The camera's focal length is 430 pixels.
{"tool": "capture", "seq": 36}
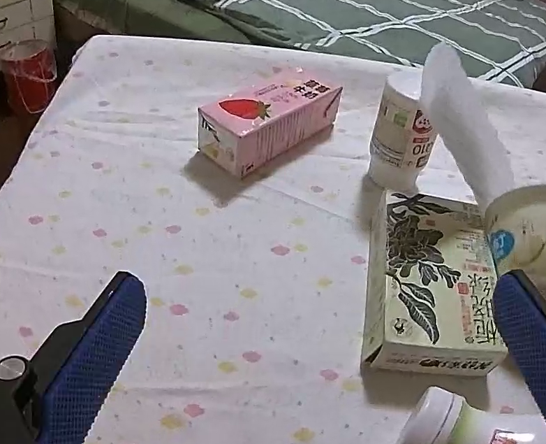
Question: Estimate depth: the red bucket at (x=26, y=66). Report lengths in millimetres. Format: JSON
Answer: {"value_mm": 1462}

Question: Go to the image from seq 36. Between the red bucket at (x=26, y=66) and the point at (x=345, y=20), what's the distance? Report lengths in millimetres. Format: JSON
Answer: {"value_mm": 1277}

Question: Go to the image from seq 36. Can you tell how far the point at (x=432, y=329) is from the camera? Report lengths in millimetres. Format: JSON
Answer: {"value_mm": 207}

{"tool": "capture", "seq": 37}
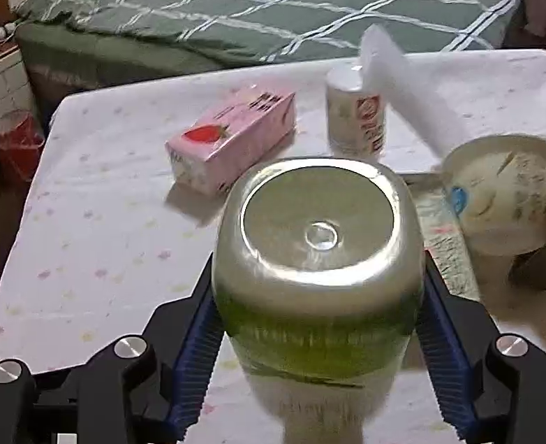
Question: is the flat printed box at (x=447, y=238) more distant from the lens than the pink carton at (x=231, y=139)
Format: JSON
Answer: {"value": false}

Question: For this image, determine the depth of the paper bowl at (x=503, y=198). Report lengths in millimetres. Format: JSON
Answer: {"value_mm": 224}

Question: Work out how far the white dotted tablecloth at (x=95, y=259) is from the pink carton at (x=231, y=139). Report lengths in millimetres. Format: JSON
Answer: {"value_mm": 143}

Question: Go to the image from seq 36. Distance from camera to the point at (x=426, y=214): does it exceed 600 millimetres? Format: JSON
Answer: {"value": false}

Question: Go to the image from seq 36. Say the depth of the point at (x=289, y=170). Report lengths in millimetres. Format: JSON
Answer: {"value_mm": 330}

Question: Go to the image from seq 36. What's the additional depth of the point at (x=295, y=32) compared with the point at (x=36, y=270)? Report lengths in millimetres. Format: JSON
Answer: {"value_mm": 732}

